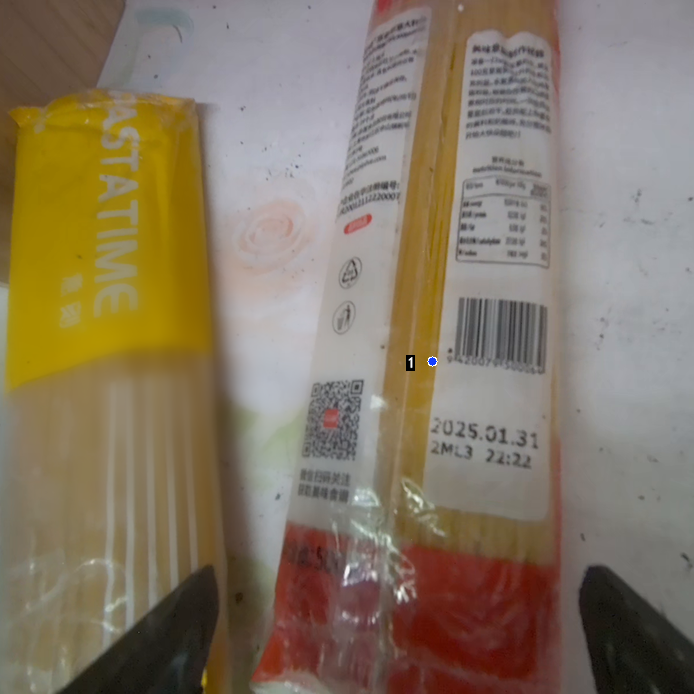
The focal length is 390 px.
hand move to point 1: right: 1.1 centimetres, up: 3.7 centimetres, forward: 4.1 centimetres
